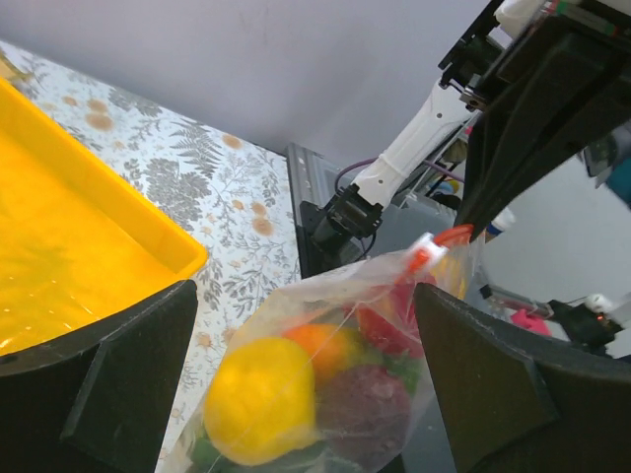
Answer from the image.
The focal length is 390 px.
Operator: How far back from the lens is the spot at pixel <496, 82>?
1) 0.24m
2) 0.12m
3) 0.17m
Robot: 1
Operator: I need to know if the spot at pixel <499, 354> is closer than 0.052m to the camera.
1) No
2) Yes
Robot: 1
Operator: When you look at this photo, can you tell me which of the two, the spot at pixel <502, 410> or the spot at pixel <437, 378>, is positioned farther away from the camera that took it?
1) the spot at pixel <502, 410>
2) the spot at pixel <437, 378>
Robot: 2
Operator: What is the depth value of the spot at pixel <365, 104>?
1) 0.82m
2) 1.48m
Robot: 1
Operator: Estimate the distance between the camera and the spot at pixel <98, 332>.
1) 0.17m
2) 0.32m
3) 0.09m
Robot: 3
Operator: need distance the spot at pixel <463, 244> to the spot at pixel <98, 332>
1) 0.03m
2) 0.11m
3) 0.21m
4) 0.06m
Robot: 3
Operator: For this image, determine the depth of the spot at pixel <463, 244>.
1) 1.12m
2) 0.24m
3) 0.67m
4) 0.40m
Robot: 2
